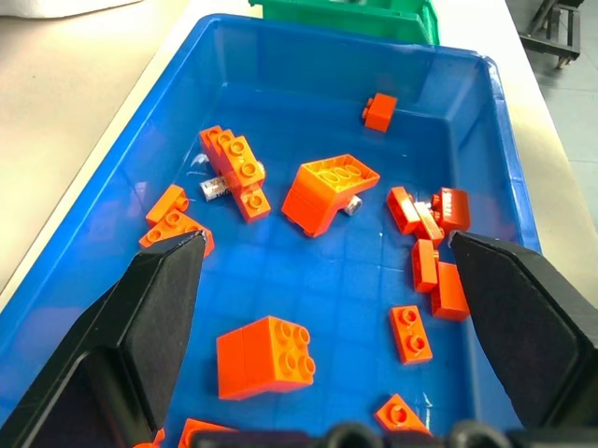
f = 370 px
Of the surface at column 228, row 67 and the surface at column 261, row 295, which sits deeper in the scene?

The surface at column 228, row 67, by depth.

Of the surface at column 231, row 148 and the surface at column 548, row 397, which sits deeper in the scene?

The surface at column 231, row 148, by depth.

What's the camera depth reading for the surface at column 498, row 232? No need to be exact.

Somewhere near 0.20 m.

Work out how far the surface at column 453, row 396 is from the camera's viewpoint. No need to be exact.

0.19 m from the camera.

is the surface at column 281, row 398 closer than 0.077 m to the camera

No.

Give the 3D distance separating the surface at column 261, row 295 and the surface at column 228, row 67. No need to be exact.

Straight line: 0.21 m.

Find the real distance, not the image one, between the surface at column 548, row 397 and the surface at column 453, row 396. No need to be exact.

Roughly 0.14 m.

